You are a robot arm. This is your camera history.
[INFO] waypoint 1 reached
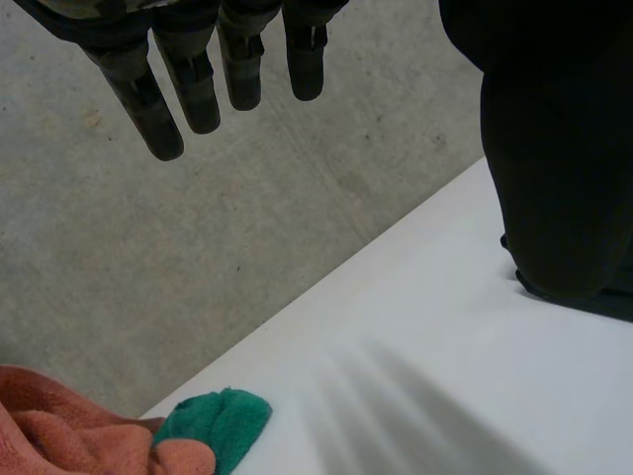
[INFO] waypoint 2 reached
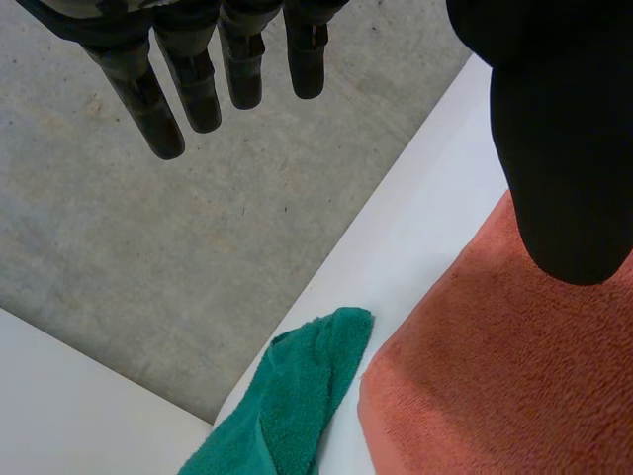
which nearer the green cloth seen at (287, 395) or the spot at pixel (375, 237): the green cloth seen at (287, 395)
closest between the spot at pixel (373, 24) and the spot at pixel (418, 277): the spot at pixel (418, 277)
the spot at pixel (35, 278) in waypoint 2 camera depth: 570mm
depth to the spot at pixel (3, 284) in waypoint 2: 565mm
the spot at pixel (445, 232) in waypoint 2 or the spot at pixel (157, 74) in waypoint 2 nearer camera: the spot at pixel (445, 232) in waypoint 2
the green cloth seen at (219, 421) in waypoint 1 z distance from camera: 352mm
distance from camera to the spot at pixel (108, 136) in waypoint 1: 581mm
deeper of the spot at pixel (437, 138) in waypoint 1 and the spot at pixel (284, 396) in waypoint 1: the spot at pixel (437, 138) in waypoint 1
